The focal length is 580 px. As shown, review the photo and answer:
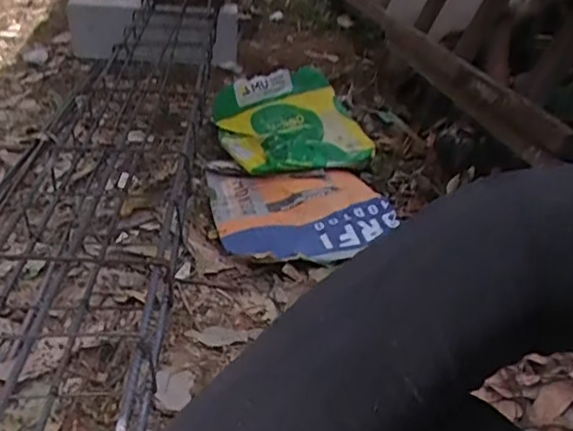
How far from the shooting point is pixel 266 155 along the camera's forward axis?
4.301ft

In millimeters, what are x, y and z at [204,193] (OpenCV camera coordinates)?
(-183, -49, 1288)

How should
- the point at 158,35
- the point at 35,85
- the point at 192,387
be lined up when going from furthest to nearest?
the point at 35,85
the point at 158,35
the point at 192,387

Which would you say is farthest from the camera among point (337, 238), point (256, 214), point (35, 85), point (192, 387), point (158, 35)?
point (35, 85)

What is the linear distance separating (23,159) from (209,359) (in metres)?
0.701

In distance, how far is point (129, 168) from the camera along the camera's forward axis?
1.323 m

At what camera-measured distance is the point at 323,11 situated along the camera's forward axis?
6.351ft

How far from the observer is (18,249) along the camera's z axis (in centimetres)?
110.1

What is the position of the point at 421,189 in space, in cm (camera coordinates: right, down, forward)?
(28.4, -5.4, 122.1)

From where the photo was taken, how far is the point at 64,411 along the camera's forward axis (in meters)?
0.827

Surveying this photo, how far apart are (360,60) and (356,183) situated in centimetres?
42.9

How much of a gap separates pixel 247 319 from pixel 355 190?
41.1 cm

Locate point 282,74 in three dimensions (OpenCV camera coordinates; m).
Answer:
(-0.010, -0.364, 1.497)

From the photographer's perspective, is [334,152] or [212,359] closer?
[212,359]

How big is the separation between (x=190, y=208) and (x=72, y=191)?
0.854 ft

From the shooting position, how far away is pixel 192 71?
1474mm

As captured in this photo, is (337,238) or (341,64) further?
(341,64)

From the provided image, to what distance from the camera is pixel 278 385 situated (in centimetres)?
23.8

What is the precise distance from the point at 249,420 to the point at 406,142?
46.05 inches

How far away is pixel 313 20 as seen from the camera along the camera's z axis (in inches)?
73.57

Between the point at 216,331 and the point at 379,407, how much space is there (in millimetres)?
768

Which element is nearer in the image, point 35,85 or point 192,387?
point 192,387

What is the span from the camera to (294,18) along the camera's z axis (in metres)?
1.977
